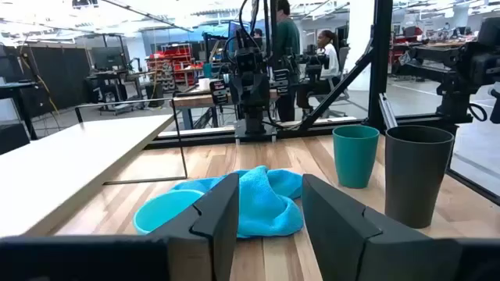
For this image, determine the depth of the teal cloth @ (275,204).
Roughly 371 millimetres.

wondering how long the dark green cup @ (353,168) is
Roughly 116 millimetres.

The black cup @ (419,144) and the dark green cup @ (353,168): which one is nearer to the camera?
The black cup.

